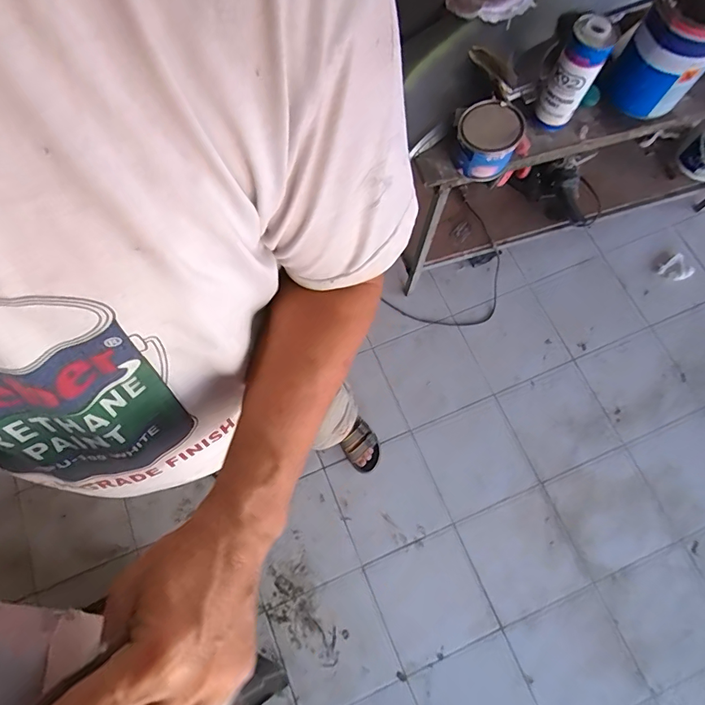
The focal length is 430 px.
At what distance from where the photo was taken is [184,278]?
20.8 centimetres

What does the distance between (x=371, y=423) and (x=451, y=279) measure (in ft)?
1.891

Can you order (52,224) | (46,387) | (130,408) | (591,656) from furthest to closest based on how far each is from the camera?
(591,656) > (130,408) > (46,387) > (52,224)

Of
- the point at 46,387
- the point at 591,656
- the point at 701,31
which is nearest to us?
the point at 46,387

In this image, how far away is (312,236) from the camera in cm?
26.7

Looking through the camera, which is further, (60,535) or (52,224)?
(60,535)

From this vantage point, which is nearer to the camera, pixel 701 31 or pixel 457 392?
pixel 701 31

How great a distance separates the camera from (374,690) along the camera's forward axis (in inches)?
46.69

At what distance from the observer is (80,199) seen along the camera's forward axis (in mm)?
163

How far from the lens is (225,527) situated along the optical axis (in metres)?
0.268

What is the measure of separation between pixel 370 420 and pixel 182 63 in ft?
4.022

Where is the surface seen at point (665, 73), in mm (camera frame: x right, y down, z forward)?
(630, -562, 873)

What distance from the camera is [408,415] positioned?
1.369 m

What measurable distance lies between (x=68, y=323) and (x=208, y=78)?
126mm

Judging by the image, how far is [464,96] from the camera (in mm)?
896

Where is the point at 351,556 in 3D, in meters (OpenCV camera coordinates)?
(-0.002, 0.592, 1.272)

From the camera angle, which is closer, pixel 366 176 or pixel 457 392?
pixel 366 176

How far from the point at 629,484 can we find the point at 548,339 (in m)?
0.499

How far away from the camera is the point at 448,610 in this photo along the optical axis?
1.244m

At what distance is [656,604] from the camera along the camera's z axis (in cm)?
125.0

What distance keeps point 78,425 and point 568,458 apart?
1399 millimetres

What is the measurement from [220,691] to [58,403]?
18.5 centimetres

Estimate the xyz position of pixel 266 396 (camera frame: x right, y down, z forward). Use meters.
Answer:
(-0.063, 0.032, 0.318)
